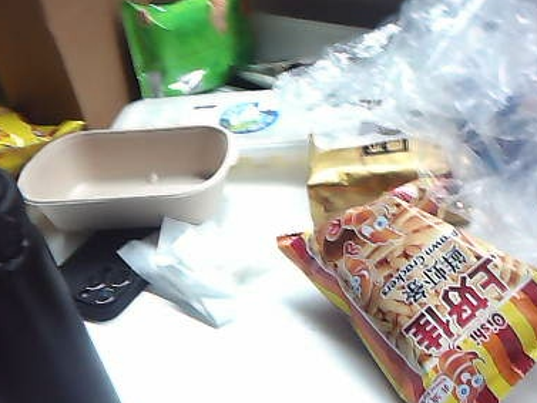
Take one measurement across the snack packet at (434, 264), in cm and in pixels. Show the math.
Physical size: about 14.3 cm
Opposite edges: (384, 195), (518, 381)
Size in pixels = sqrt((518 - 384)^2 + (381 - 195)^2) = 229 px
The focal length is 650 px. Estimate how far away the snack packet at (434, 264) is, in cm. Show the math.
Depth = focal length * physical size / size in pixels = 650 * 14.3 / 229 = 40.6 cm
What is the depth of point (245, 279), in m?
0.521
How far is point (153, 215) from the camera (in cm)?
55.5
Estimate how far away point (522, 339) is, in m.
0.399
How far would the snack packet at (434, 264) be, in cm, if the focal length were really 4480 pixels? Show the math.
Depth = focal length * physical size / size in pixels = 4480 * 14.3 / 229 = 279.8 cm
